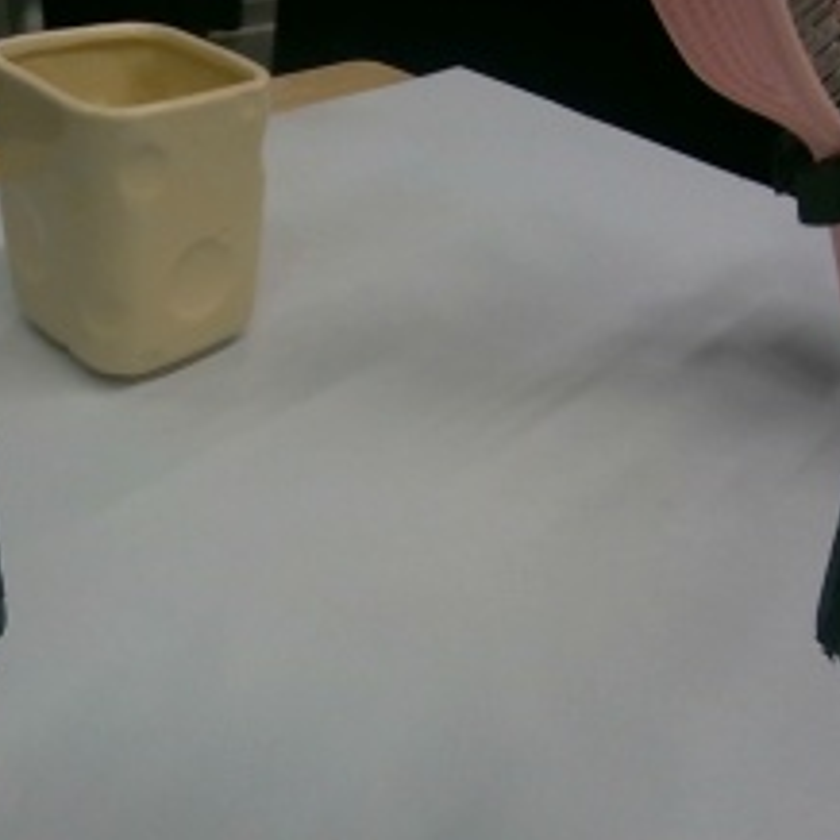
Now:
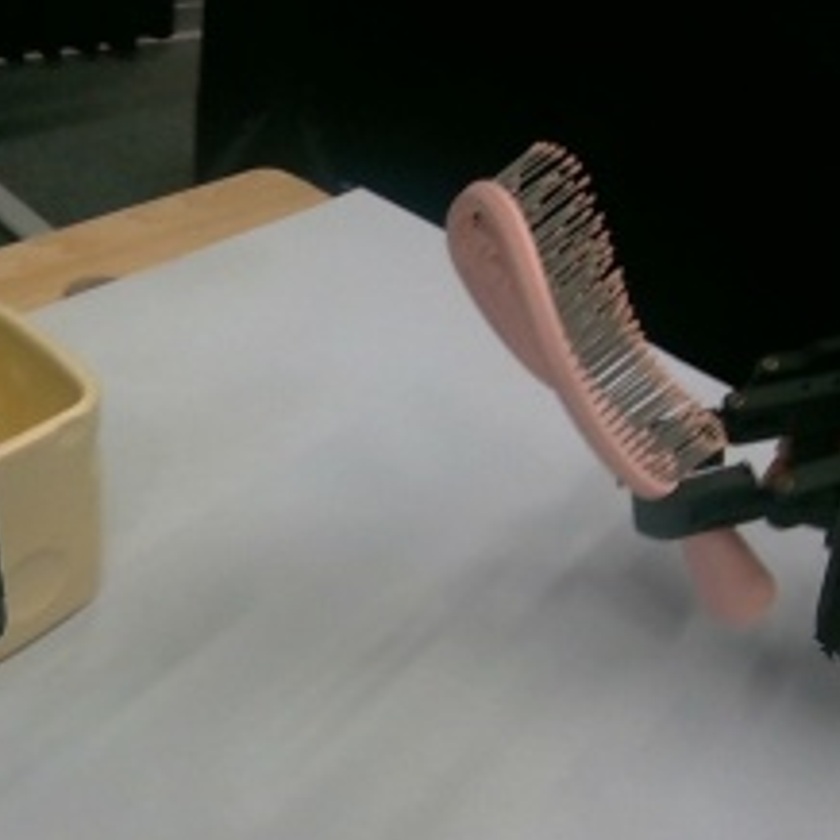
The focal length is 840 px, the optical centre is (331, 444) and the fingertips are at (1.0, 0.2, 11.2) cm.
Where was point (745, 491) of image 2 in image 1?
out of view
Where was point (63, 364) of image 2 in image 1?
[232, 59]
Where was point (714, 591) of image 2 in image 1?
out of view
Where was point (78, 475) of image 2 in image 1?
[246, 161]
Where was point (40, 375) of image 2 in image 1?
[208, 71]
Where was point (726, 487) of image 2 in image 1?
out of view
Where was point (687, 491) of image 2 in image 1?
out of view
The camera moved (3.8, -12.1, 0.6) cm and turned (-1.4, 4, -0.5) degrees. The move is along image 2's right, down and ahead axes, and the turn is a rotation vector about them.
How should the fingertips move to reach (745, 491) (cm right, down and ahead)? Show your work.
Match in image 1: out of view, so can't triangulate
Depth by eye ≈ 27.6 cm
Right of the camera = (x − centre x) × depth ÷ focal length = (745 − 331) × 27.6 ÷ 840 = 13.6 cm
Down from the camera = (y − centre y) × depth ÷ focal length = (491 − 444) × 27.6 ÷ 840 = 1.5 cm
From the fingertips = (right, down, depth) − fingertips = (13.6, 1.5, 27.6) − (1.0, 0.2, 11.2) = (12.6, 1.3, 16.4) cm
Between the fingers? no
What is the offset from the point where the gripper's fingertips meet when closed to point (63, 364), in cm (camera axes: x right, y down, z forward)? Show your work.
Match in image 1: (232, 59)
Lens distortion: small
Without the rotation = (232, 59) rotated by (1.4, -4, 0.5) degrees = (174, 28)
Parallax in y = 28 − 364 = -336 px
Pixels from centre = 28 − 444 = -416 px
Depth = (focal length × move down − pixels from centre × move ahead) ÷ parallax = (840 × (-12.1) − (-416) × 0.6) ÷ (-336) = (-10164 − (-249.6)) ÷ (-336) = -9914.4 ÷ (-336) = 29.5 cm
Right of the camera = (x − centre x) × depth ÷ focal length = (63 − 331) × 29.5 ÷ 840 = -9.4 cm
Down from the camera = (y − centre y) × depth ÷ focal length = (364 − 444) × 29.5 ÷ 840 = -2.8 cm
From the fingertips = (right, down, depth) − fingertips = (-9.4, -2.8, 29.5) − (1.0, 0.2, 11.2) = (-10.4, -3.0, 18.3) cm
Between the fingers? no
